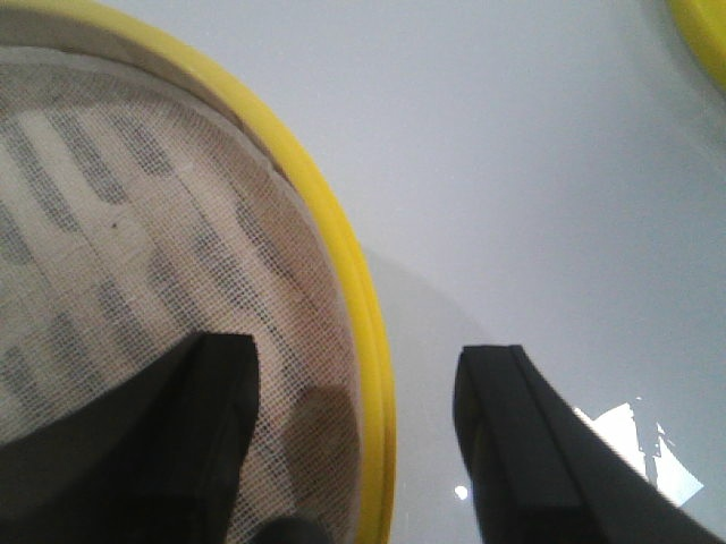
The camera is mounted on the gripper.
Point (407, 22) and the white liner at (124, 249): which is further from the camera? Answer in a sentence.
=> When point (407, 22) and the white liner at (124, 249) are compared by camera distance, the farther is point (407, 22).
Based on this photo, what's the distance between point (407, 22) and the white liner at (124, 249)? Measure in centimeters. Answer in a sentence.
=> From point (407, 22) to the white liner at (124, 249) it is 17.3 cm.
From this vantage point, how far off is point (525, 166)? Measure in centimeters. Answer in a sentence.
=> In this image, the depth of point (525, 166) is roughly 26.1 cm.
